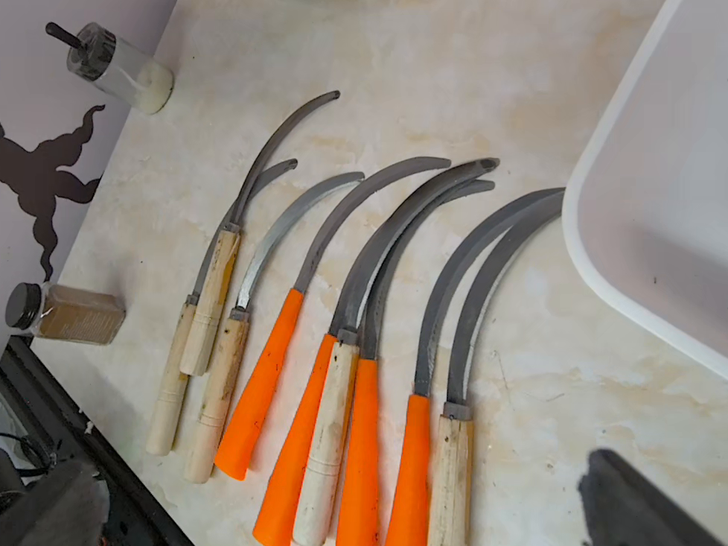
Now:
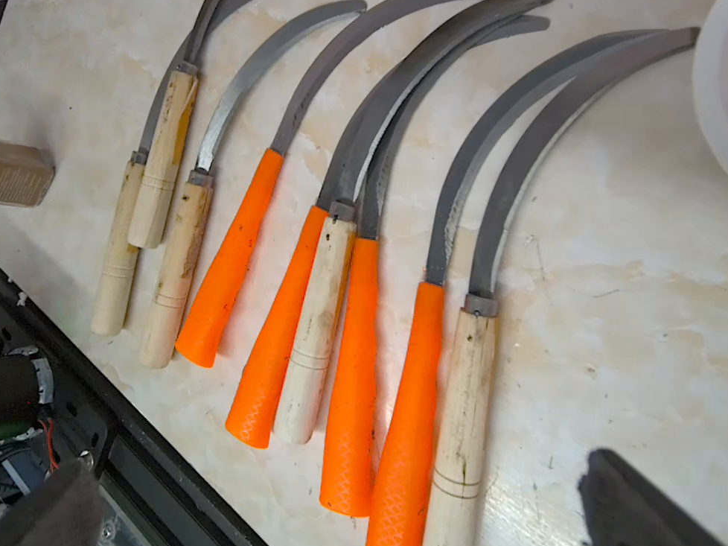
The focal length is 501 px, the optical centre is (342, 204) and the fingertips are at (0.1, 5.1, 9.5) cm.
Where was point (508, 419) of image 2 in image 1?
[487, 516]
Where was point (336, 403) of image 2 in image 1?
[345, 507]
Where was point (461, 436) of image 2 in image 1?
[444, 528]
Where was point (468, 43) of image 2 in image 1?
[437, 202]
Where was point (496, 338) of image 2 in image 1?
[471, 440]
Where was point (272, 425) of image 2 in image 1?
[292, 529]
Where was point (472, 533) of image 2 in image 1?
out of view
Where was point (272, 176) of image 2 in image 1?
[294, 311]
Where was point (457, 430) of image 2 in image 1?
[440, 523]
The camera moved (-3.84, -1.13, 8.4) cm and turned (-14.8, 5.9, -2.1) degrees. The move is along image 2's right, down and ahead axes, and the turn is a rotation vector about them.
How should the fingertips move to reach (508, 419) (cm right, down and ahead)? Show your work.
In image 1: (487, 516)
Lens distortion: small
With the camera's turn undone = (487, 516) rotated by (14.8, -5.9, 2.1) degrees = (412, 357)
Shift in x = 412 - 508 = -96 px
Pixels from centre = 412 - 342 = 70 px
Depth = (focal length * move right - pixels from centre * move ahead) / shift = (501 * (-3.84) - 70 * 8.4) / (-96) = (-1923.84 - 588) / (-96) = -2511.84 / (-96) = 26.2 cm
Right of the camera: about 8.7 cm
Down from the camera: about 10.5 cm
From the fingertips = (right, down, depth) - fingertips = (8.7, 10.5, 26.2) - (0.1, 5.1, 9.5) = (8.6, 5.4, 16.7) cm
Between the fingers? no
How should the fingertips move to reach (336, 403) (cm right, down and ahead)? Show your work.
In image 1: (345, 507)
Lens distortion: small, but non-square pixels can throw off triangulation
Depth: about 29.9 cm
Right of the camera: about -0.4 cm
Down from the camera: about 11.1 cm
From the fingertips = (right, down, depth) - fingertips = (-0.4, 11.1, 29.9) - (0.1, 5.1, 9.5) = (-0.5, 6.0, 20.4) cm
Between the fingers? no
